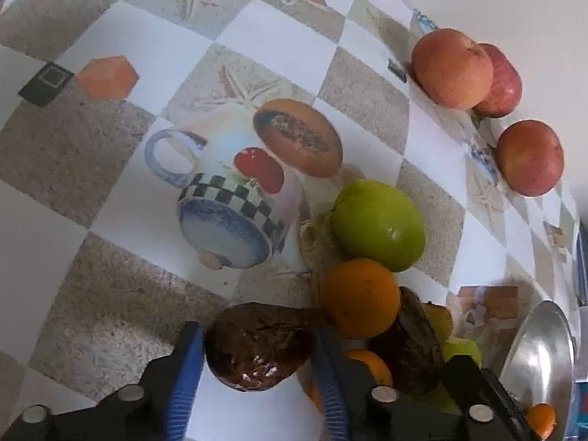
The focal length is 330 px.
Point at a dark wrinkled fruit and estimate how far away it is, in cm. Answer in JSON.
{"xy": [258, 350], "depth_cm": 11.0}
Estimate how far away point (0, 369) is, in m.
0.094
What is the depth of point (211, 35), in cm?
15.8
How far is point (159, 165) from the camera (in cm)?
13.6
